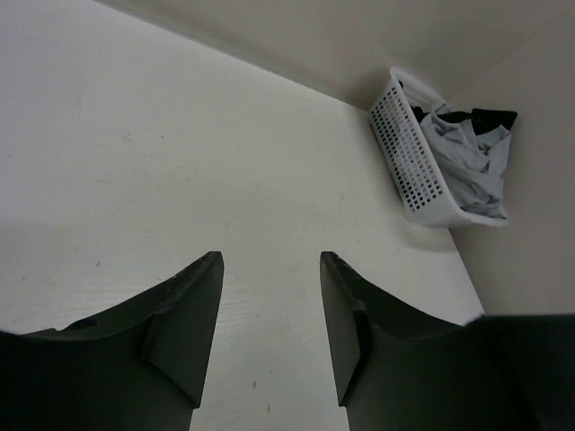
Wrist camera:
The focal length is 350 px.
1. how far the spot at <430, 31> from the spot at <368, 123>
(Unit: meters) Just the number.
0.203
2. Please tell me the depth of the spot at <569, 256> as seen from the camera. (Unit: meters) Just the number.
0.649
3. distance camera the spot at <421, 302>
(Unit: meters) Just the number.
0.585
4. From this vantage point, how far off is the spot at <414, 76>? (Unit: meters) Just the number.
0.759
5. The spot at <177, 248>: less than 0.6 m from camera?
Yes.
